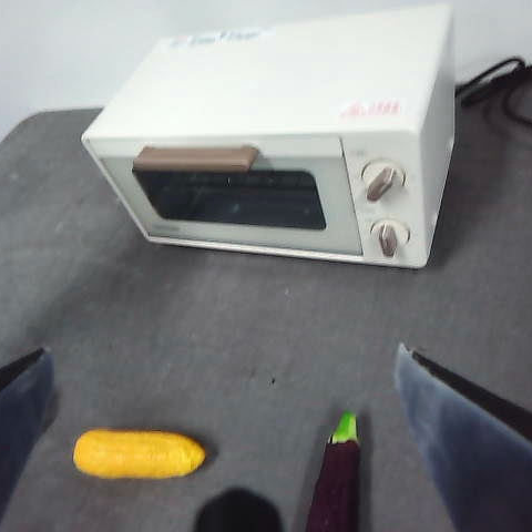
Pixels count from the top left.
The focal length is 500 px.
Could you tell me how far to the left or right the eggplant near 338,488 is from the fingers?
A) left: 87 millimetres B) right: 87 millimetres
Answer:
B
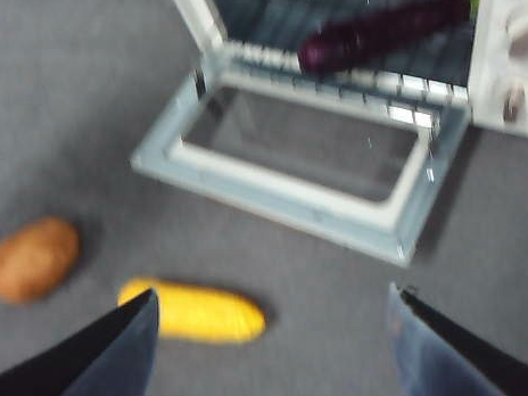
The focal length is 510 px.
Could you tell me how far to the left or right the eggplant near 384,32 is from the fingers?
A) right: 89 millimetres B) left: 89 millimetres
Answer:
A
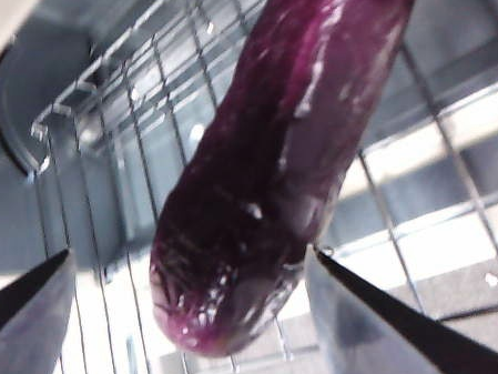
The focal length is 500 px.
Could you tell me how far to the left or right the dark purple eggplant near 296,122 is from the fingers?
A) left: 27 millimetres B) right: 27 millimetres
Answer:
B
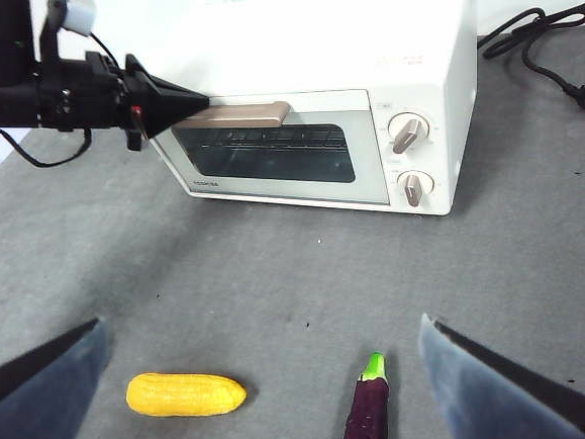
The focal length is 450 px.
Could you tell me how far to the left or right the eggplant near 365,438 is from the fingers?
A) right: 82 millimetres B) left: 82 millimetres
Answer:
A
